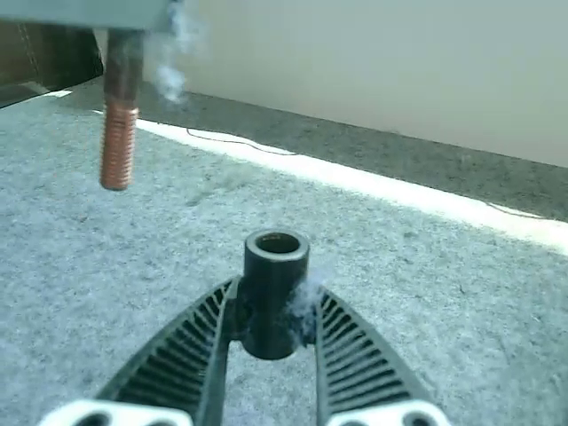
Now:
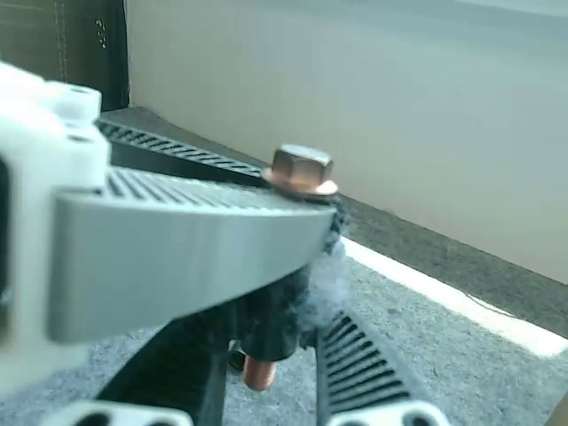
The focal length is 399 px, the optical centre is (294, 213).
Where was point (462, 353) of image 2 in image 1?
[490, 266]
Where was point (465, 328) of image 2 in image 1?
[490, 239]
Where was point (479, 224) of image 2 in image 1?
[493, 126]
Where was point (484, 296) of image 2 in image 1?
[507, 202]
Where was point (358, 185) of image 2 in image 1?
[357, 109]
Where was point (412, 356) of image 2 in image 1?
[435, 277]
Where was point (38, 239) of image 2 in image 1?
out of view
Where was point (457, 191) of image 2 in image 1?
[465, 94]
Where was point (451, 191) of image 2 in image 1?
[458, 95]
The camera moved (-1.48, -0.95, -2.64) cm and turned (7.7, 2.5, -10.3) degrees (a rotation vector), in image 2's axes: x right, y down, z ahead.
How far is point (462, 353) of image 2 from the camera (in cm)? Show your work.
Same point in image 1: (490, 266)
Lens distortion: small
Without the rotation = (490, 266) rotated by (-7.7, -2.5, 10.3) degrees = (457, 354)
Parallax in x = 457 - 462 = -5 px, too small to triangulate
Depth ~ 31.1 cm
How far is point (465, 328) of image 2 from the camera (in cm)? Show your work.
Same point in image 1: (490, 239)
Lens distortion: small
Without the rotation = (490, 239) rotated by (-7.7, -2.5, 10.3) degrees = (461, 326)
Parallax in x = 461 - 465 = -4 px, too small to triangulate
Depth ~ 33.7 cm
